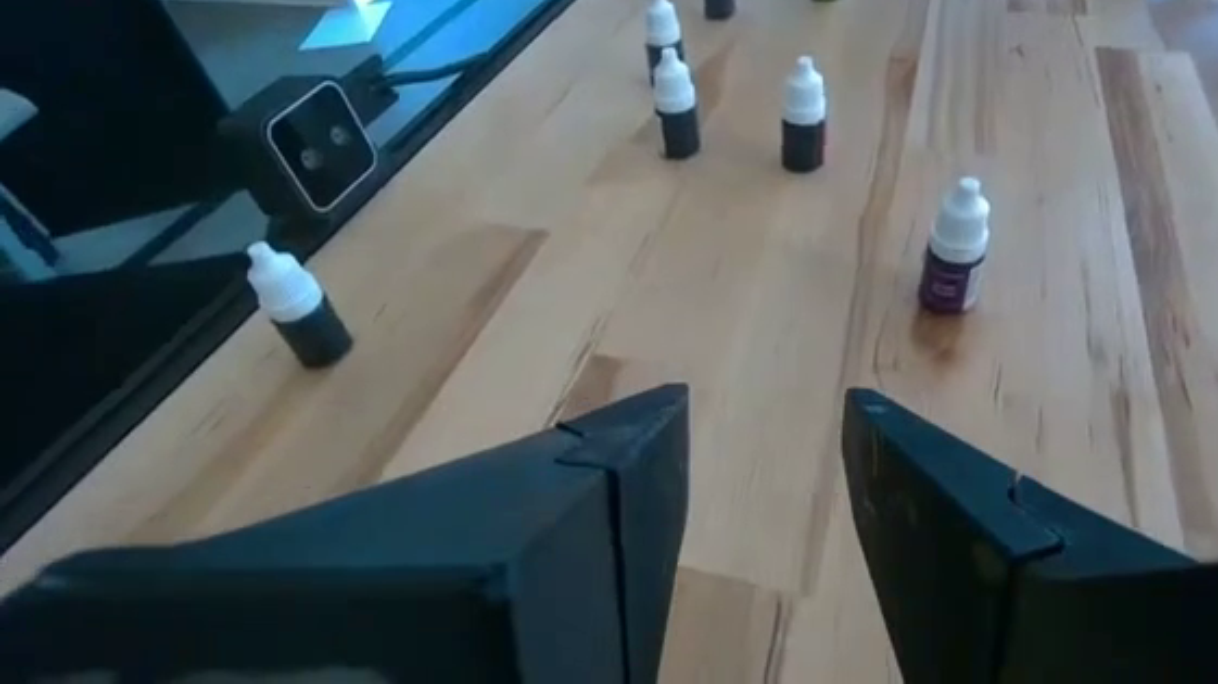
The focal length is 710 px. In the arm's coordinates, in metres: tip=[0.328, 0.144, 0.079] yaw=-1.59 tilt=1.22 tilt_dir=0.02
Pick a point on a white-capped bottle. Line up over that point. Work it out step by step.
White-capped bottle: pixel (663, 22)
Spot straight below the gripper: (796, 660)
Gap right in the image ~ -0.038 m
Gap up in the image ~ 0.283 m
Image right, in the arm's axes = (cos(yaw), sin(yaw)) = (cos(-1.59), sin(-1.59)) = (-0.019, -1.000)
Image up, in the arm's axes = (-sin(yaw), cos(yaw)) = (1.000, -0.019)
Move = gap right * image right + gap up * image up = -0.038 * (-0.019, -1.000) + 0.283 * (1.000, -0.019) = (0.284, 0.033) m
New position = tip + move = (0.328, 0.144) + (0.284, 0.033) = (0.612, 0.177) m
Distance to move = sqrt(0.284**2 + 0.033**2) = 0.286 m
Lined up already (within 0.02 m)? 0.286 >= 0.02, so no
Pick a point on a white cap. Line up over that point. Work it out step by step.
White cap: pixel (287, 289)
Spot straight below the gripper: (796, 660)
Gap right in the image ~ -0.152 m
Gap up in the image ~ 0.100 m
Image right, in the arm's axes = (cos(yaw), sin(yaw)) = (cos(-1.59), sin(-1.59)) = (-0.019, -1.000)
Image up, in the arm's axes = (-sin(yaw), cos(yaw)) = (1.000, -0.019)
Move = gap right * image right + gap up * image up = -0.152 * (-0.019, -1.000) + 0.100 * (1.000, -0.019) = (0.103, 0.150) m
New position = tip + move = (0.328, 0.144) + (0.103, 0.150) = (0.431, 0.294) m
Distance to move = sqrt(0.103**2 + 0.150**2) = 0.182 m
Lined up already (within 0.02 m)? 0.182 >= 0.02, so no
